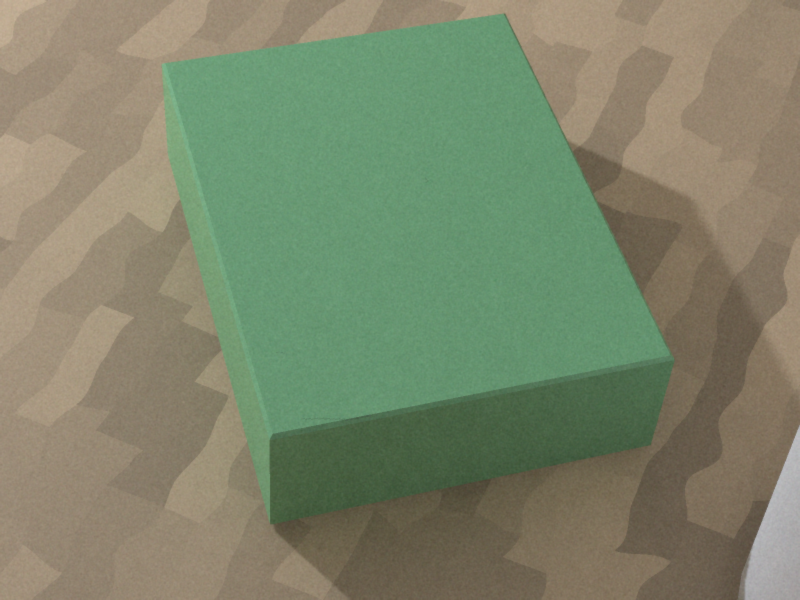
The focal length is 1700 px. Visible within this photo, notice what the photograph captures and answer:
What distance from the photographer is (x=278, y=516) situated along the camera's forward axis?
13.77 inches

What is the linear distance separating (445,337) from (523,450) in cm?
3.1

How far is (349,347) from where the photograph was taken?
34.4 centimetres

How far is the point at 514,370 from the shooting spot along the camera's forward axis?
342mm

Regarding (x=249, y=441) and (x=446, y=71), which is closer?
(x=249, y=441)

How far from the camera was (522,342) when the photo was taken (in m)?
0.35

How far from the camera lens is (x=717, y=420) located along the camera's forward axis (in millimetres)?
376

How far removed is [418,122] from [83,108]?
9.5 cm

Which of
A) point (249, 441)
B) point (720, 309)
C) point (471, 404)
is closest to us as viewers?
point (471, 404)

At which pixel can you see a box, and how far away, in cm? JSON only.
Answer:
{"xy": [406, 266], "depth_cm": 35.9}

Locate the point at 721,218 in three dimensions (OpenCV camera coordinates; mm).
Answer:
(79, -20, 417)

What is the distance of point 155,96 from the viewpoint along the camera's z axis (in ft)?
1.42

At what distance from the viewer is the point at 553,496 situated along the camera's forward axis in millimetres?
361

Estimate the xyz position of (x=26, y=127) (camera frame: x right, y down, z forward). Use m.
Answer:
(-0.093, -0.043, 0.424)

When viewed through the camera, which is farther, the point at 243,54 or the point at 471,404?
the point at 243,54

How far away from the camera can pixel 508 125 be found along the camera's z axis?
0.39 m

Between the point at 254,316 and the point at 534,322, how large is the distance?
0.06m

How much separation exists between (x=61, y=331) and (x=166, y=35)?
0.338 ft
